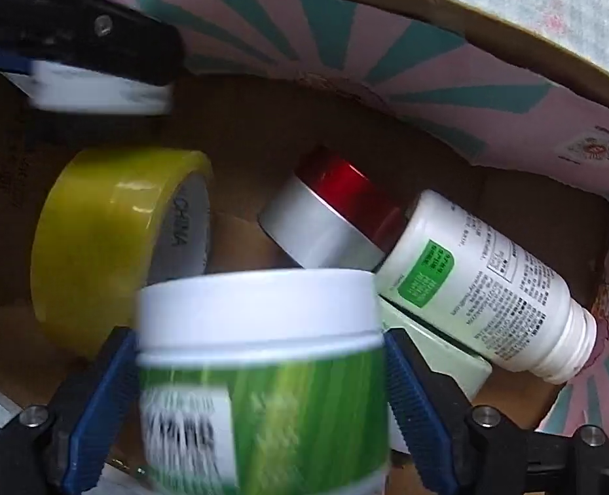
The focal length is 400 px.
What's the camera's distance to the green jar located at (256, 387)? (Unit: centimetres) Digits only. 8.8
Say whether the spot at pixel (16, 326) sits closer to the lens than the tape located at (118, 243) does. No.
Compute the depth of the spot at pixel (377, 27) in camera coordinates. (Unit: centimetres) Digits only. 11.3
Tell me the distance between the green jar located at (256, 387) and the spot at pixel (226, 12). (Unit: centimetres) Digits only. 12.6
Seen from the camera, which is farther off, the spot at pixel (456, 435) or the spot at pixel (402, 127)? spot at pixel (402, 127)
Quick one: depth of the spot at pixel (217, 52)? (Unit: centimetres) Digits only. 16.4
